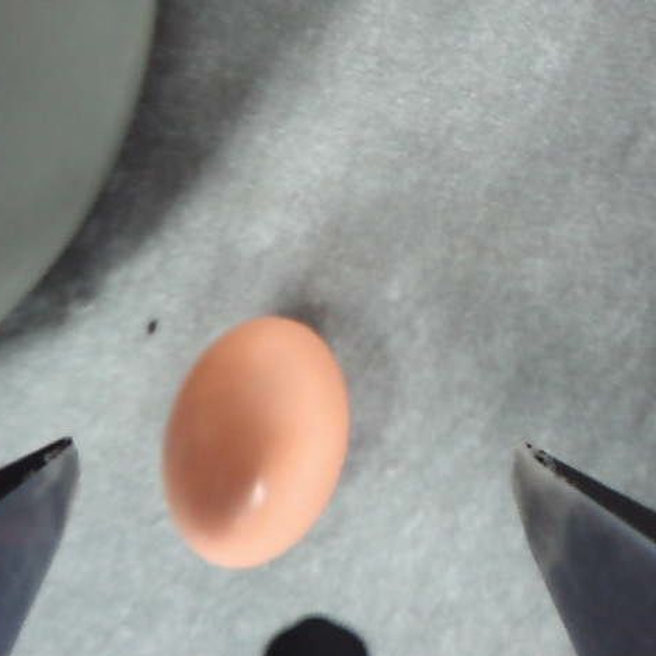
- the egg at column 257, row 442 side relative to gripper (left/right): Left
